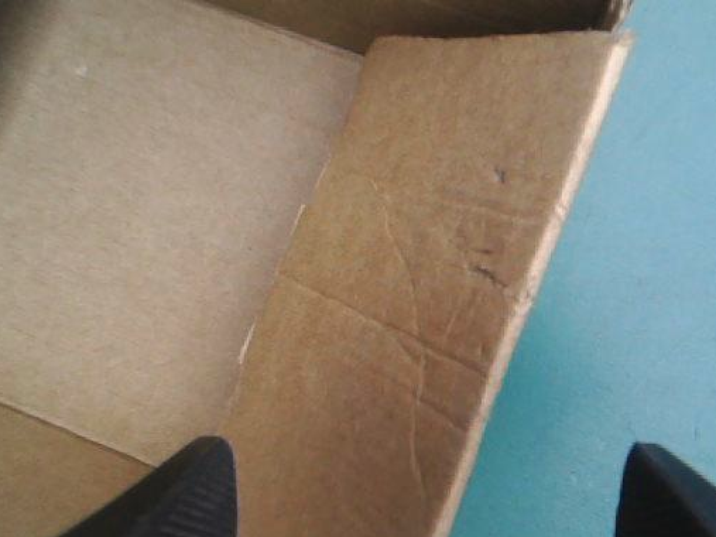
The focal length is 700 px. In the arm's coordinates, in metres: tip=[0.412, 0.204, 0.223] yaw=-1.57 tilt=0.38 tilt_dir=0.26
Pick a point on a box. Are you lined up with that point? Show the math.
Box: at (266, 222)
Going straight down, the gripper lands at: (433, 472)
Offset right in the picture ≈ -0.072 m
Offset up in the picture ≈ 0.063 m
Picture right, in the arm's axes = (cos(yaw), sin(yaw)) = (cos(-1.57), sin(-1.57)) = (0.001, -1.000)
Picture up, in the arm's axes = (-sin(yaw), cos(yaw)) = (1.000, 0.001)
Move = offset right * picture right + offset up * picture up = -0.072 * (0.001, -1.000) + 0.063 * (1.000, 0.001) = (0.063, 0.072) m
Goal = tip + move = (0.412, 0.204) + (0.063, 0.072) = (0.475, 0.276) m
Length of the move = sqrt(0.063^2 + 0.072^2) = 0.096 m
Lined up (within 0.02 m)? 0.096 >= 0.02, so no
